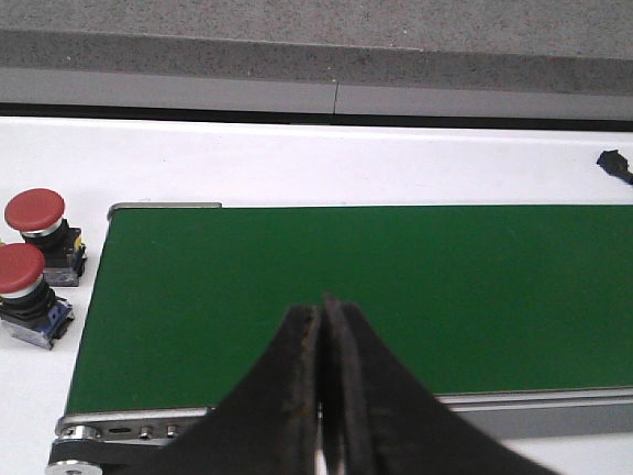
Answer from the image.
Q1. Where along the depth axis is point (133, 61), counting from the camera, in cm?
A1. Roughly 50.5cm

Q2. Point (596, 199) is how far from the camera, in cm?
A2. Roughly 53.1cm

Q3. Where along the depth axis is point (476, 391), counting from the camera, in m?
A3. Roughly 0.317m

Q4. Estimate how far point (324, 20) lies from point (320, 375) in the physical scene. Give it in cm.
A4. Roughly 48.6cm

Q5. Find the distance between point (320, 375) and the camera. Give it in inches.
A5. Roughly 4.2in

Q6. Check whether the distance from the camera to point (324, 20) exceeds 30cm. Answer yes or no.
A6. Yes

